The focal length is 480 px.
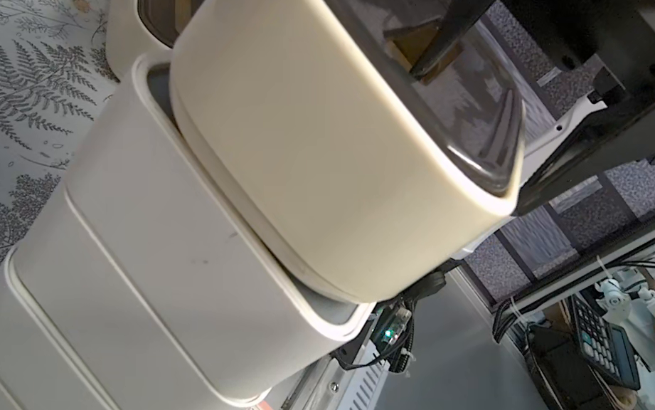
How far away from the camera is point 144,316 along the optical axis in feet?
0.630

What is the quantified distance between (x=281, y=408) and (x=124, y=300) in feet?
0.928

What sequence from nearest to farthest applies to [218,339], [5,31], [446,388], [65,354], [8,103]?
[218,339], [65,354], [8,103], [5,31], [446,388]

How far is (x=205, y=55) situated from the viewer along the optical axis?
0.467ft

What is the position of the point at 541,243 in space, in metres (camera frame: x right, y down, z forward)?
(0.368, 0.060, 0.817)

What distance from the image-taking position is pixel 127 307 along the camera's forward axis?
19.4cm

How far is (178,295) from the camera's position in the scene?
0.181m

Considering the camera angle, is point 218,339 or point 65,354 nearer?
point 218,339

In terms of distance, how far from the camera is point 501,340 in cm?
83.1

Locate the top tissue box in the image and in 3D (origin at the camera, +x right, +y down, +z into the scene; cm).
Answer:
(312, 148), at (-0.4, -1.5, 13.6)

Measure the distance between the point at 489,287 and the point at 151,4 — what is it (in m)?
0.701

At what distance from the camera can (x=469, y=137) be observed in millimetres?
143

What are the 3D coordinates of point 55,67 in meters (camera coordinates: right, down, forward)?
(-0.255, -0.121, 0.452)

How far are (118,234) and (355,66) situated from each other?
0.113 metres

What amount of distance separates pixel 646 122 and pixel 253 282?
0.530ft

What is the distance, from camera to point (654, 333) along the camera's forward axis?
1.151 metres

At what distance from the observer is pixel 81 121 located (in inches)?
17.37

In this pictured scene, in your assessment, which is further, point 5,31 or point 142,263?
point 5,31
